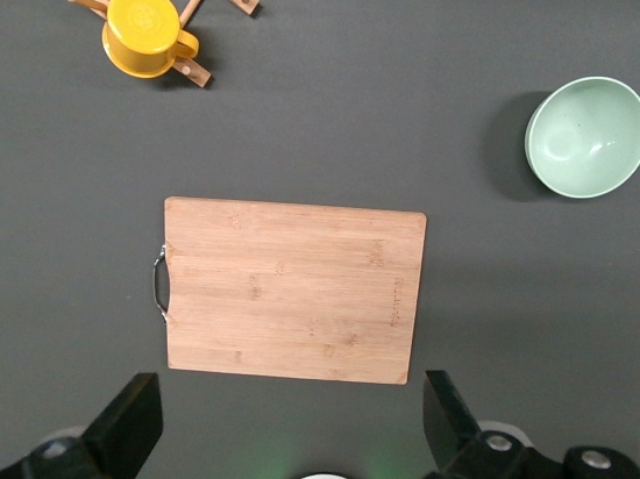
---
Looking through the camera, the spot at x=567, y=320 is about 60.9 cm away.
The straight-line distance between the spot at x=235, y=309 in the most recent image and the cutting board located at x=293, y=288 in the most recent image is 8.4 cm.
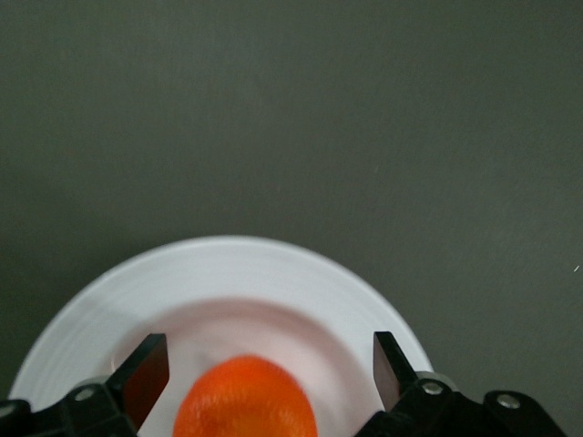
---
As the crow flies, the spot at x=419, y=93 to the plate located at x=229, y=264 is 15.4 cm.
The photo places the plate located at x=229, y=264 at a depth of 17.7 cm.
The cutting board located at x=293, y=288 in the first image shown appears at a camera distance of 59.8 cm.
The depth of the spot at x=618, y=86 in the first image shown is 49.1 cm.
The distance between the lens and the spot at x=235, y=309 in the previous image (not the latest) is 60.7 cm.
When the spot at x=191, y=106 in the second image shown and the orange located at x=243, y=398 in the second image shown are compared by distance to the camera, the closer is the orange located at x=243, y=398 in the second image shown.
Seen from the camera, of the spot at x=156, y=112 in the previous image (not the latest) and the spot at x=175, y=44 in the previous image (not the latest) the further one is the spot at x=156, y=112 in the previous image (not the latest).
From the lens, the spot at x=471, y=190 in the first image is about 57.2 cm away.
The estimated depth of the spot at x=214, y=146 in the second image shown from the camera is 21.1 cm.
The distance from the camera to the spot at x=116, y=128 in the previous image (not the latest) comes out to 56.3 cm.
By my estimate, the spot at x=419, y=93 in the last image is 21.6 cm from the camera.
